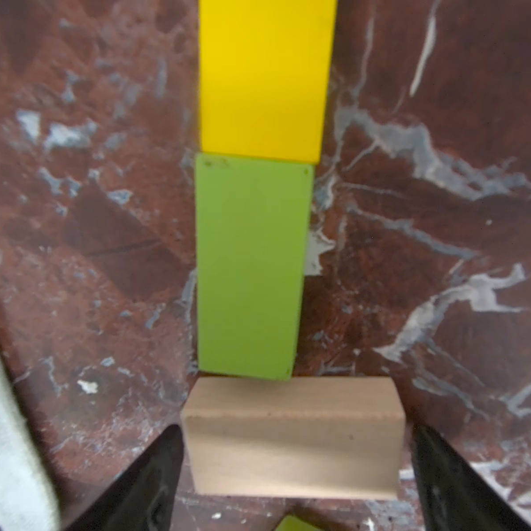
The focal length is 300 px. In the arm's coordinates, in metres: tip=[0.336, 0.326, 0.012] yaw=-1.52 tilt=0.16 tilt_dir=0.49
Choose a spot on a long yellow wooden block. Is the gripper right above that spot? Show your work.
Long yellow wooden block: pixel (302, 437)
Going straight down, the gripper lands at: (299, 436)
Gap right in the image ≈ 0.002 m
Gap up in the image ≈ 0.013 m
Image right, in the arm's axes = (cos(yaw), sin(yaw)) = (cos(-1.52), sin(-1.52)) = (0.051, -0.999)
Image up, in the arm's axes = (-sin(yaw), cos(yaw)) = (0.999, 0.051)
Move = gap right × image right + gap up × image up = 0.002 × (0.051, -0.999) + 0.013 × (0.999, 0.051) = (0.013, -0.001) m
Target = tip + move = (0.336, 0.326) + (0.013, -0.001) = (0.349, 0.325) m
Length of the move = √(0.013² + (-0.001)²) = 0.013 m
Lined up (within 0.02 m)? 0.013 < 0.02, so yes
